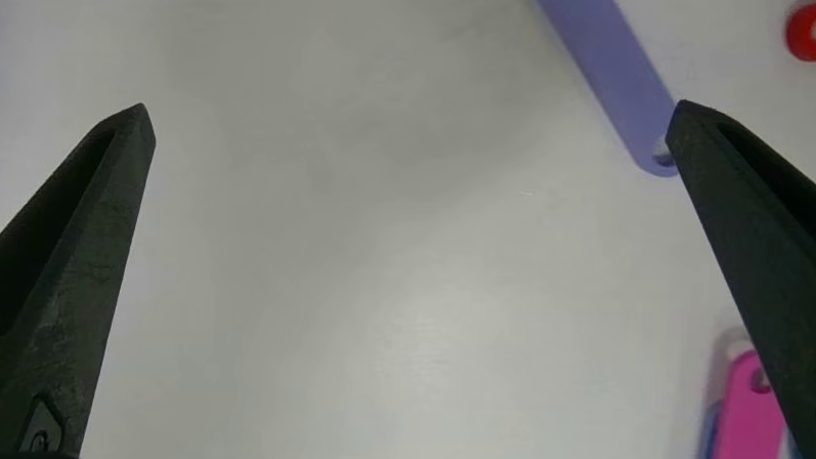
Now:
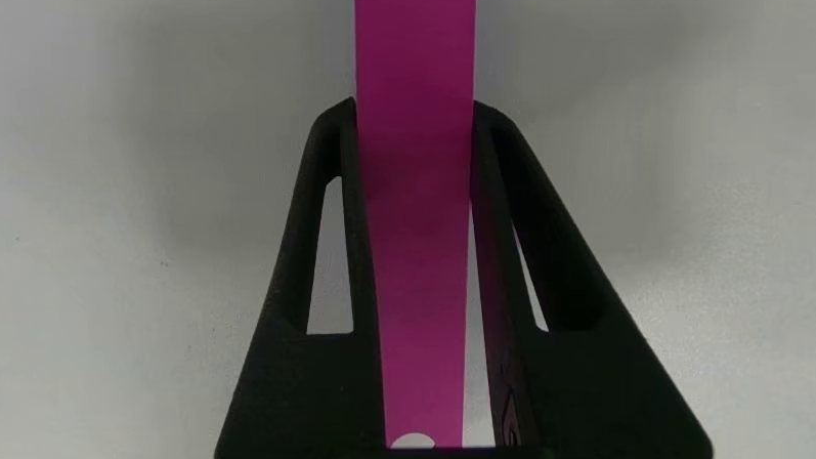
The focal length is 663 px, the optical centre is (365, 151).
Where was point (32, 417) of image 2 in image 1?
out of view
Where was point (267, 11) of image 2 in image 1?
out of view
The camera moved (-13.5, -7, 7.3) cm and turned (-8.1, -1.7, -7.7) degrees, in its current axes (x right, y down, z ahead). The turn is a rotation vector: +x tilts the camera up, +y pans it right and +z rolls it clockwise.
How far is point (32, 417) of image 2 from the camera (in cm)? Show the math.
In image 1: out of view, so can't triangulate
Depth ~ 15.4 cm
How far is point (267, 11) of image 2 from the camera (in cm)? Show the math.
In image 1: out of view, so can't triangulate
Depth ~ 12.4 cm
